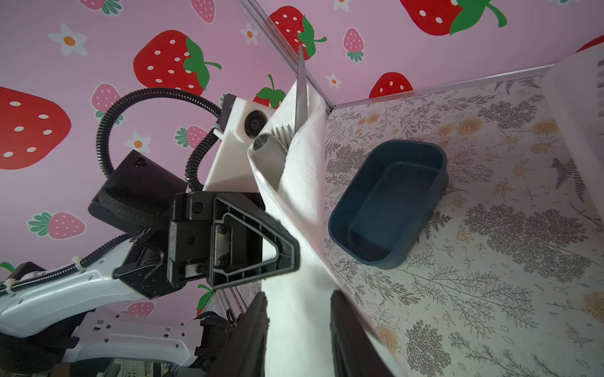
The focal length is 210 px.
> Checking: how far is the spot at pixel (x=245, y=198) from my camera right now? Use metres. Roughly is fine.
approx. 0.16 metres
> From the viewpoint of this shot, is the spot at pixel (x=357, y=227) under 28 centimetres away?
nope
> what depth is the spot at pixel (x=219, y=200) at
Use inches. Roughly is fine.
approx. 6 inches
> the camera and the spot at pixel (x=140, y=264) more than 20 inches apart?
nope
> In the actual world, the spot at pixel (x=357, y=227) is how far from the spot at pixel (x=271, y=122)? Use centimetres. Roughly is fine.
approx. 40 centimetres
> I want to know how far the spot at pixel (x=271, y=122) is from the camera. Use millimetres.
approx. 138 millimetres
